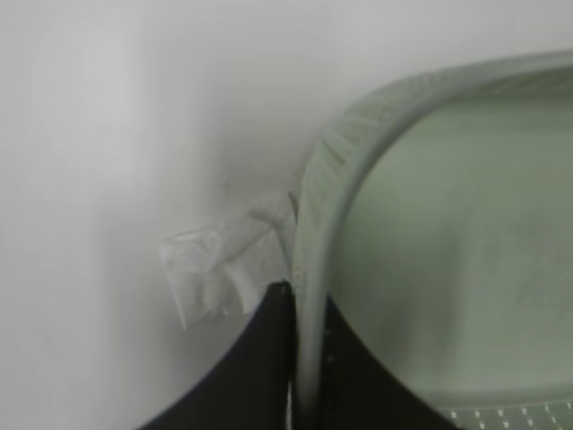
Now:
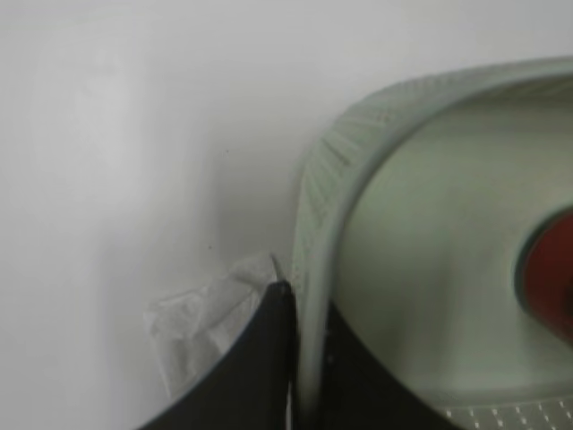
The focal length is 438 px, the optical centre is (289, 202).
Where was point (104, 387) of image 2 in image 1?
[120, 318]
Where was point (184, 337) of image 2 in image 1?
[201, 270]
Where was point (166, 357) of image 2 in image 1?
[183, 291]
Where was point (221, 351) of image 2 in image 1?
[237, 286]
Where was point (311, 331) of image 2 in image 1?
on the gripper
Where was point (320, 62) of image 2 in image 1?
out of view
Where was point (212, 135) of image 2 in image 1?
[230, 64]
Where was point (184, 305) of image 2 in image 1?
[201, 239]
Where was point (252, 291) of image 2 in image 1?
[270, 228]
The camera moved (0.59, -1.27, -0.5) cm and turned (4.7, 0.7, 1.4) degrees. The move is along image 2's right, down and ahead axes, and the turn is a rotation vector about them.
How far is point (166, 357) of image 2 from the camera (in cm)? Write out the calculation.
Match in image 1: (183, 291)
Lens distortion: small
With the camera's turn undone = (183, 291) rotated by (-4.7, -0.7, -1.4) degrees = (178, 332)
Parallax in y = 332 - 357 = -25 px
Pixels from centre = 332 - 202 = 130 px
Depth = (focal length * move down - pixels from centre * move ahead) / parallax = (438 * (-1.27) - 130 * (-0.5)) / (-25) = (-556.26 - (-65)) / (-25) = -491.26 / (-25) = 19.7 cm
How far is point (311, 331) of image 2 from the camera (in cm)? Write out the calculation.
Match in image 1: it moves with the camera, so can't triangulate
Depth ≈ 9.2 cm
